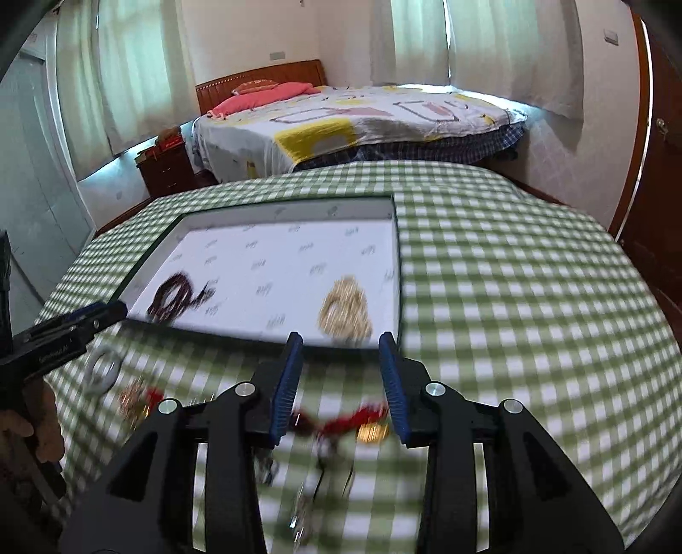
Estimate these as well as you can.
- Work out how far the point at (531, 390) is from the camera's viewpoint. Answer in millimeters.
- I'd say 149 millimeters.
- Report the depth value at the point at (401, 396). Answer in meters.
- It's 0.071 meters away.
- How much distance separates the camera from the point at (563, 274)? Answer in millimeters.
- I'd say 228 millimeters.
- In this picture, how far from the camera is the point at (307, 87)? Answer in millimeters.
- It's about 1851 millimeters away.
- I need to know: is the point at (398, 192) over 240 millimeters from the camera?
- yes
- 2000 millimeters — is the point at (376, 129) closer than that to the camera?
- yes
